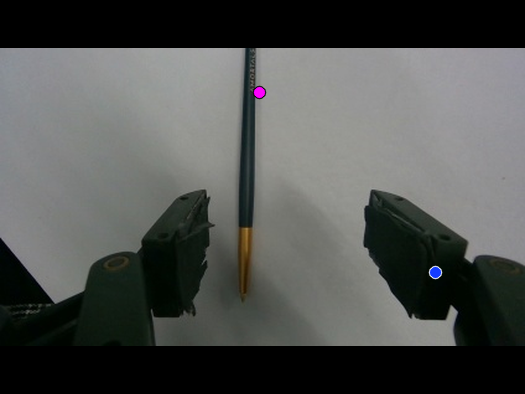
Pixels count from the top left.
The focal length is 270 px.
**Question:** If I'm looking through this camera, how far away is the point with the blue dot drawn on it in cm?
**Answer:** Along the camera's viewing axis, the point with the blue dot drawn on it is 6.8 cm out.

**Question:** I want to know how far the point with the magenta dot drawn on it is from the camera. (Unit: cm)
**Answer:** In this image, the depth of the point with the magenta dot drawn on it is roughly 14.8 cm.

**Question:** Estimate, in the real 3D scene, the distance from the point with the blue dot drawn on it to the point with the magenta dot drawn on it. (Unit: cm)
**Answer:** The point with the blue dot drawn on it and the point with the magenta dot drawn on it are 12.0 cm apart.

